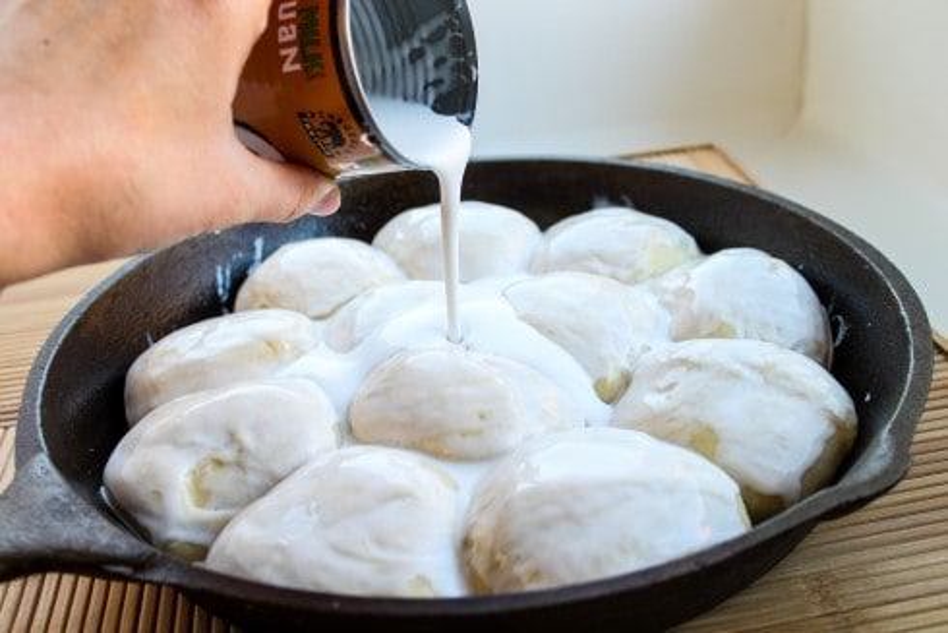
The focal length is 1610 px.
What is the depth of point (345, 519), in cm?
45.4
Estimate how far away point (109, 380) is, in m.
0.56
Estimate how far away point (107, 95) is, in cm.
41.9
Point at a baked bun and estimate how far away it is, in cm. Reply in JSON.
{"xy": [592, 510], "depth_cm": 44.0}
